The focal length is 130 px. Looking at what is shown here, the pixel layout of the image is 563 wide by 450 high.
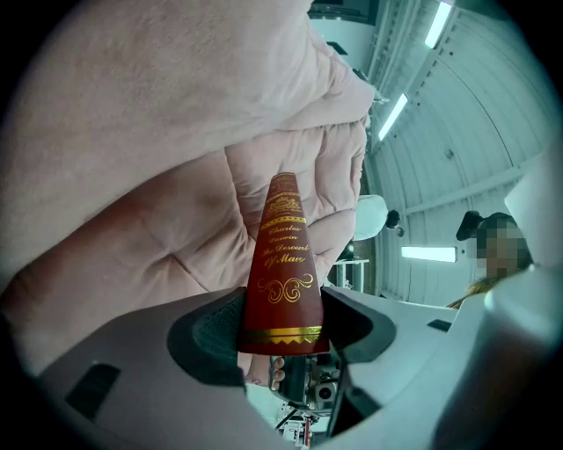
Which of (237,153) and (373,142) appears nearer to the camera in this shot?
(237,153)

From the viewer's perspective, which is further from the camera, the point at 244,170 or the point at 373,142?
the point at 373,142

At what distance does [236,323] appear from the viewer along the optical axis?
2.83 inches

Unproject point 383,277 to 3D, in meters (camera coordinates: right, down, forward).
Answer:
(2.605, 1.472, 2.857)

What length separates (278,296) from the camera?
74mm

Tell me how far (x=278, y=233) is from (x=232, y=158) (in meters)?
0.213

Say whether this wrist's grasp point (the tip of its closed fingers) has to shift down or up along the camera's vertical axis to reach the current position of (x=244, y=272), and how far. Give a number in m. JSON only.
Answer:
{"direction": "down", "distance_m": 0.071}

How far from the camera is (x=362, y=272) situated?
8.165 ft

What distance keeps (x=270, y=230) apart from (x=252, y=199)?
0.232m

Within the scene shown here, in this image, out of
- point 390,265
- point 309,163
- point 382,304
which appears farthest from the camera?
point 390,265

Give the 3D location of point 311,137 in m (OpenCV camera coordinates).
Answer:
(0.078, -0.231, 0.326)

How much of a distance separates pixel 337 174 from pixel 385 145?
3658mm

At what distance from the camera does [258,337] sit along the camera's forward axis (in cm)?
6.0

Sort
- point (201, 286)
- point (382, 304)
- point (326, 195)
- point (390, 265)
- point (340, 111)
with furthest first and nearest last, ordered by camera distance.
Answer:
point (390, 265), point (326, 195), point (340, 111), point (201, 286), point (382, 304)

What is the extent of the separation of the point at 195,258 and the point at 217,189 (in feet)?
0.429

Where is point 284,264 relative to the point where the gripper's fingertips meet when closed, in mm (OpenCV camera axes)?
(-7, -24, -23)

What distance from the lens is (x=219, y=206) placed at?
9.18 inches

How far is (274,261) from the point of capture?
3.54 inches

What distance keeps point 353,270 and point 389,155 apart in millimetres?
2954

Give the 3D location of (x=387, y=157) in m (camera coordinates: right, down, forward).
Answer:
(2.577, -1.581, 2.620)

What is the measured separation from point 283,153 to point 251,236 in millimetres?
243

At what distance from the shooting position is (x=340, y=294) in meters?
0.072

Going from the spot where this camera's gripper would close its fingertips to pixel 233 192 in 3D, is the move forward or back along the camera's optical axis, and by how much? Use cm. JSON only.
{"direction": "forward", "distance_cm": 15.2}

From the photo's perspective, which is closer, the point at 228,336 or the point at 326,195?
the point at 228,336

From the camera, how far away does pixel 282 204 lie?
121 millimetres

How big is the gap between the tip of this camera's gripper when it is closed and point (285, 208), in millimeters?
65

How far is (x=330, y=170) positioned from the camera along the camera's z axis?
0.414 meters
